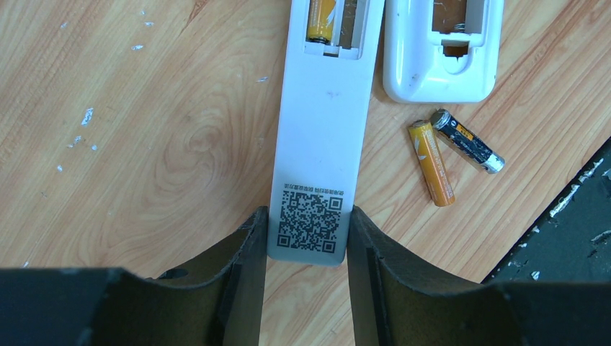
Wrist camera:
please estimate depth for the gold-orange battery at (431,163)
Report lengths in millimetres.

149

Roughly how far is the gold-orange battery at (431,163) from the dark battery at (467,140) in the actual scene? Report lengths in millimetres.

20

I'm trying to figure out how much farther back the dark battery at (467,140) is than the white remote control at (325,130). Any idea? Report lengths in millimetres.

24

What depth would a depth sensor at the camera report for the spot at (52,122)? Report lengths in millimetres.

135

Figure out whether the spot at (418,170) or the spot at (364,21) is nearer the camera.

spot at (364,21)

